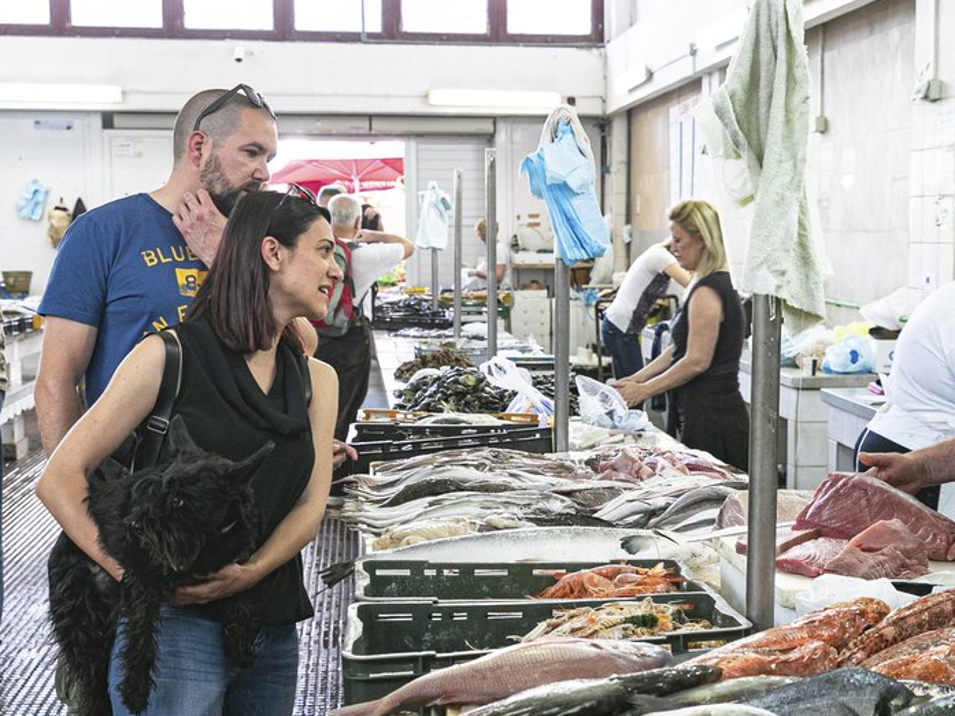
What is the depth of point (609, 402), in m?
6.305
